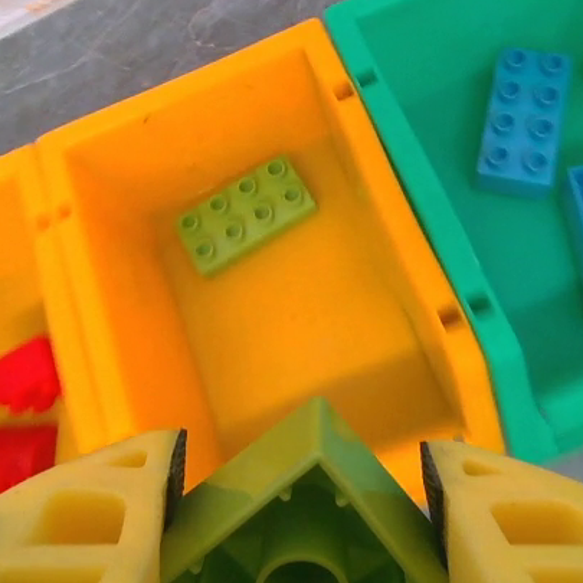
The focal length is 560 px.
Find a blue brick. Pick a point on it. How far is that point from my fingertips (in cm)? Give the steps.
Where the fingertips would meet: at (316, 464), depth: about 9.3 cm
Blue brick: at (517, 163), depth: about 24.3 cm
Ahead = object depth - fingertip depth = 24.3 - 9.3 = 15.0 cm
Right of the fingertips: about 8.8 cm
Down from the fingertips: about -7.4 cm
Distance = sqrt(ahead^2 + right^2 + down^2) = sqrt(15.0^2 + 8.8^2 + (-7.4)^2) = 18.9 cm
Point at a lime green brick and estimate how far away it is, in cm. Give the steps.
Position in the image: (268, 200)
Opposite edges: (187, 250), (301, 180)
Apparent span = sqrt((301 - 187)^2 + (250 - 180)^2) = 134 px
True span: about 6.3 cm
Depth = focal length * true span / apparent span = 560 * 6.3 / 134 = 26.3 cm
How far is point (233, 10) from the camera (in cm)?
31.4
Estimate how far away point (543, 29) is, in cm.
25.2
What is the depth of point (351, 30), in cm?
20.7
